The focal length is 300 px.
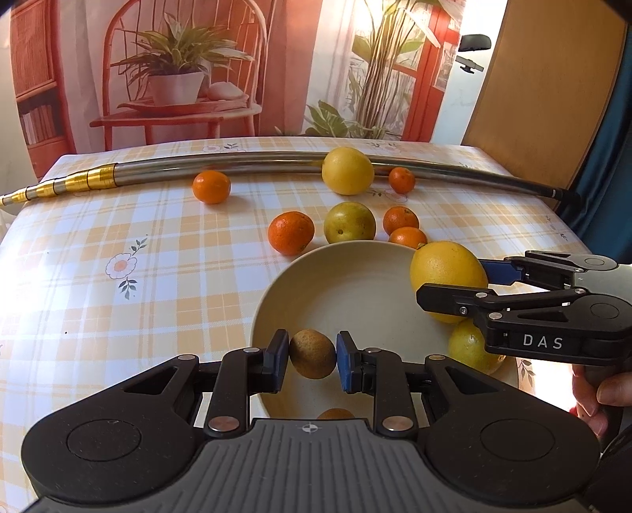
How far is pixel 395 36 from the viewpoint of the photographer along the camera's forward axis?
541mm

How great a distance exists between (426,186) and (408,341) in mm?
270

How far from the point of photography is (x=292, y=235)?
0.238 meters

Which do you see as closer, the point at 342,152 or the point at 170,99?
the point at 342,152

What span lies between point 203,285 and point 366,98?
2.223 feet

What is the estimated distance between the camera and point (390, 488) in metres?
0.041

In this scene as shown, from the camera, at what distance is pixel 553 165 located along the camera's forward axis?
506 millimetres

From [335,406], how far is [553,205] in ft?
2.402

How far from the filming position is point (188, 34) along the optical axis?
1.537 feet

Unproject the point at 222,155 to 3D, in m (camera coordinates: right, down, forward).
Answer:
(-0.105, -0.132, 0.322)

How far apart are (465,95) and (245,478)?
135.5cm

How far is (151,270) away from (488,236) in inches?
15.02

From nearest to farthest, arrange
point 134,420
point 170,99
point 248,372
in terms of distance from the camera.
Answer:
point 134,420, point 248,372, point 170,99

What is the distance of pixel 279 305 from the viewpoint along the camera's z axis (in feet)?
0.647

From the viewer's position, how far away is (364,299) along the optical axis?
230mm

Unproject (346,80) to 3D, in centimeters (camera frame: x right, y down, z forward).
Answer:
(8.7, -46.8, 63.2)

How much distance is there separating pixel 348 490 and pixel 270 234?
0.217m

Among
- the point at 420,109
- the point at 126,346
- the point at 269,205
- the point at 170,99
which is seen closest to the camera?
the point at 126,346

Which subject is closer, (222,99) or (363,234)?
(363,234)

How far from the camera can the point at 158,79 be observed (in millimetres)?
530

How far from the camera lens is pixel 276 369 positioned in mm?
104

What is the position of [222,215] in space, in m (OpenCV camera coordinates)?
(-0.089, -0.052, 0.286)

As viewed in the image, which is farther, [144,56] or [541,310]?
[144,56]
